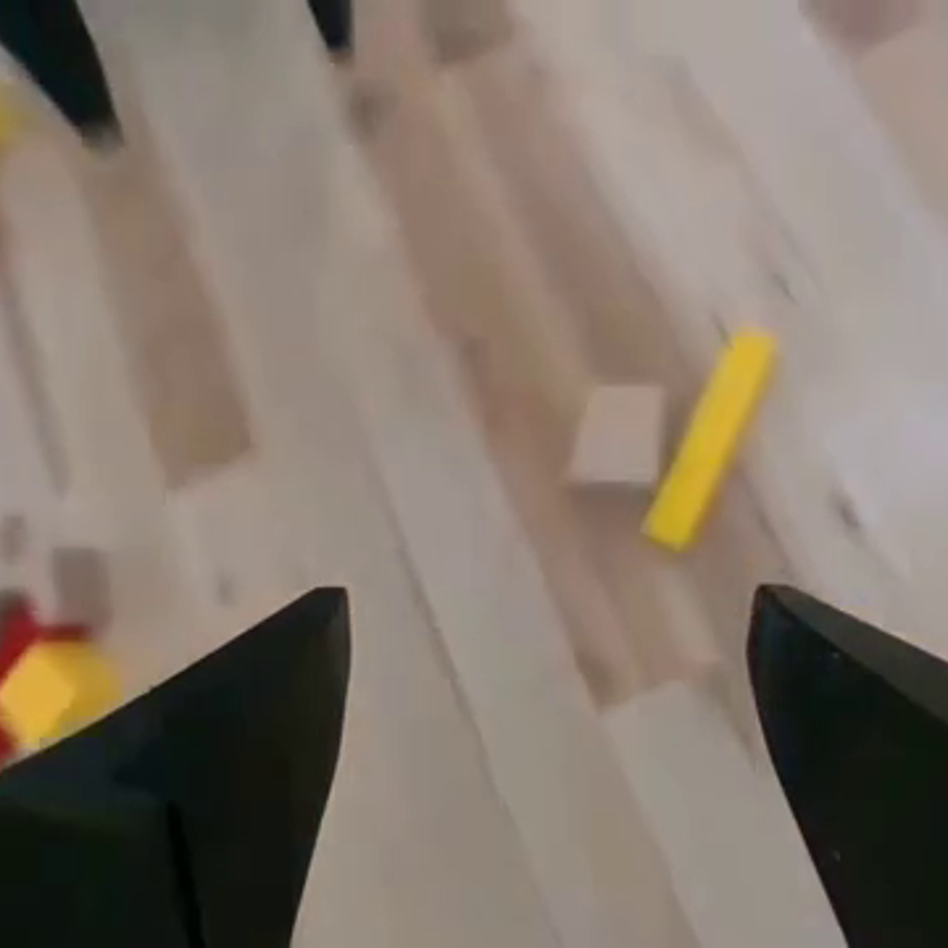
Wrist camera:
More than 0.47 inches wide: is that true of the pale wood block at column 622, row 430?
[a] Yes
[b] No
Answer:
a
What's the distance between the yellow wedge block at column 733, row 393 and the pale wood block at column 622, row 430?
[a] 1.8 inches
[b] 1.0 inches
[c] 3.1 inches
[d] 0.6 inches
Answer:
a
